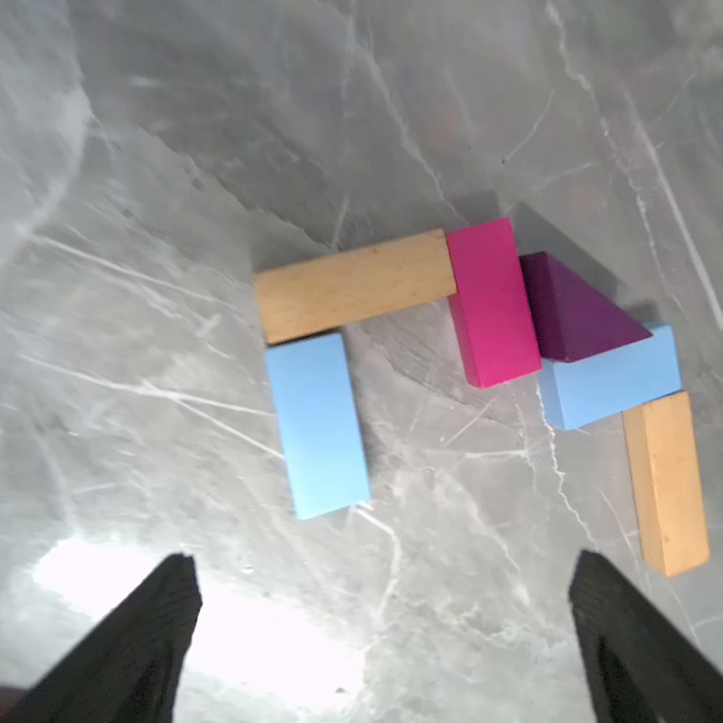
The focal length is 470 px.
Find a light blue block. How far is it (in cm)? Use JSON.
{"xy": [305, 364], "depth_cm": 17.3}
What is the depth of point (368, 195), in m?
0.192
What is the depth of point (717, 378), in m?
0.233
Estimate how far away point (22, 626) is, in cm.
16.6
